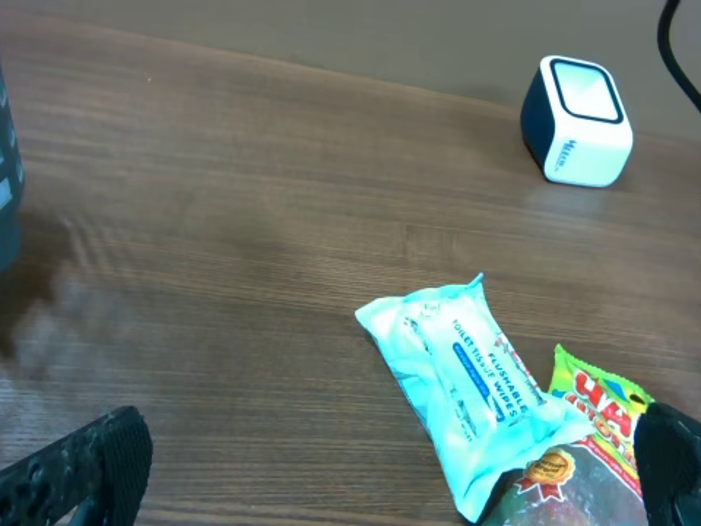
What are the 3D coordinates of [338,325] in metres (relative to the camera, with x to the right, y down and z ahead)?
(-0.007, 0.039, 0.299)

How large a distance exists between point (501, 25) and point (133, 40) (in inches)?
16.45

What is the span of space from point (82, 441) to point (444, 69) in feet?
1.914

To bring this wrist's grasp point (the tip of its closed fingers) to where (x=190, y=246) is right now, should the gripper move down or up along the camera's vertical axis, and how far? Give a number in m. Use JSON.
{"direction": "up", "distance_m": 0.045}

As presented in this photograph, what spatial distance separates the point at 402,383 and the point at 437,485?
5.6 centimetres

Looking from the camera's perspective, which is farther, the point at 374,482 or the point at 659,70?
the point at 659,70

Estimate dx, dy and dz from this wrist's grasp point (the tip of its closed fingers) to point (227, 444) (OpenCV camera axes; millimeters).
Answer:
(-67, 54, 140)

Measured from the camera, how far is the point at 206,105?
1.547ft

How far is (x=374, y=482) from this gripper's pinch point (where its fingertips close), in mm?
154

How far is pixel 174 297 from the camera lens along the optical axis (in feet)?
0.974

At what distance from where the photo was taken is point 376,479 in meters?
0.231

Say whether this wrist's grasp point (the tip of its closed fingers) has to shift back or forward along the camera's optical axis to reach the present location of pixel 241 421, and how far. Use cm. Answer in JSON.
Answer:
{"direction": "forward", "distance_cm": 15.0}

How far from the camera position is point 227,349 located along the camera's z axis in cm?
27.5

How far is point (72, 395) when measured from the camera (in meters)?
0.243

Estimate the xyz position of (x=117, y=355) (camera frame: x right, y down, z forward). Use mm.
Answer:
(-122, 49, 263)

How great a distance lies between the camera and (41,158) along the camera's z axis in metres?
0.376

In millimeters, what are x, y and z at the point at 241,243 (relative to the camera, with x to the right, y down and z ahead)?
(-75, -14, 340)

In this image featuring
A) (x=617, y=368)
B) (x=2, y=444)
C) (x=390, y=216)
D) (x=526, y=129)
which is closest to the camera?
(x=2, y=444)

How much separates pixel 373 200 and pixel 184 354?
20.0 centimetres

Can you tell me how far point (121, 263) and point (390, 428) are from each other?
195mm

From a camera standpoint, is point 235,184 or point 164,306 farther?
point 235,184

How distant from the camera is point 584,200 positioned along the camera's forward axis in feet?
1.492

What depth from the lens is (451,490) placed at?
23.1 cm

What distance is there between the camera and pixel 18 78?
455 mm

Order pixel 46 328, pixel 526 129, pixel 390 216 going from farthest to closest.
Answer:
pixel 526 129
pixel 390 216
pixel 46 328

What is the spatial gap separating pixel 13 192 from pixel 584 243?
409 mm

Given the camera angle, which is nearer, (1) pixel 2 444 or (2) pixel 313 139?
(1) pixel 2 444
